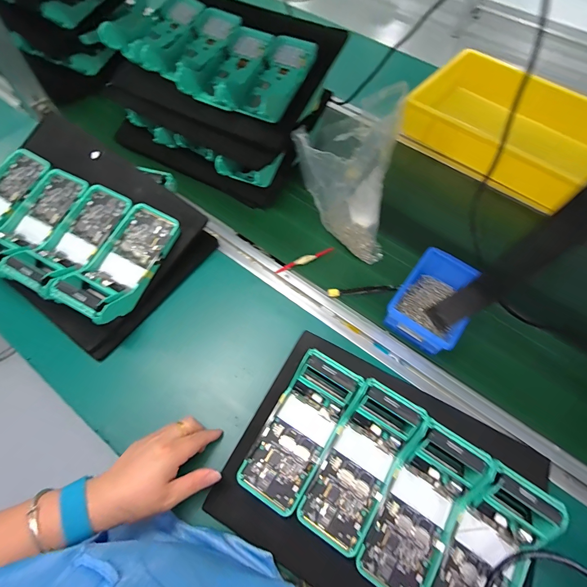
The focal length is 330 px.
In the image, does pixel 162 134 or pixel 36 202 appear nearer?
pixel 36 202

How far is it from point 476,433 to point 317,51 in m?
0.66

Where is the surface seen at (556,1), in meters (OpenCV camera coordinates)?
(1.471, -1.635, 1.854)

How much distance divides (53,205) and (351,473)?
563mm

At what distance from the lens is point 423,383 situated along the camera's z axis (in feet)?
1.56

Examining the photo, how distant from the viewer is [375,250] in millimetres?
563

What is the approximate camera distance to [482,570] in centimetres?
34.7

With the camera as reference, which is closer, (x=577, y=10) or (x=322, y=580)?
(x=322, y=580)

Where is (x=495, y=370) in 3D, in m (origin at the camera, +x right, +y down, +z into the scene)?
(0.475, 0.181, 0.780)

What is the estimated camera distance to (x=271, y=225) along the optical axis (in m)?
0.70

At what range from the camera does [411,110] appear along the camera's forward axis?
666 mm

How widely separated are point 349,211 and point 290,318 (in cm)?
21.7

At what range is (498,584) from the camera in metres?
0.35

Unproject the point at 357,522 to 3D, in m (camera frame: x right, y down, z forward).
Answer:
(0.071, 0.250, 0.362)

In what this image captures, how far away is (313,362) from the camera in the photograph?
390 millimetres

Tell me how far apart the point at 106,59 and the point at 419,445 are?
3.170 ft

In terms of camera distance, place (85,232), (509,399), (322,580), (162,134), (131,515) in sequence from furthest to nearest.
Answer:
(509,399)
(162,134)
(85,232)
(322,580)
(131,515)

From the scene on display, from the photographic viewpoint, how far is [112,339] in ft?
1.50

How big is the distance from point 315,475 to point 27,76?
84.8cm

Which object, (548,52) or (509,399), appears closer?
(509,399)

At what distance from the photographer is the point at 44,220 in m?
0.50

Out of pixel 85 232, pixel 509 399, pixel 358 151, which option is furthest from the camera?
pixel 509 399
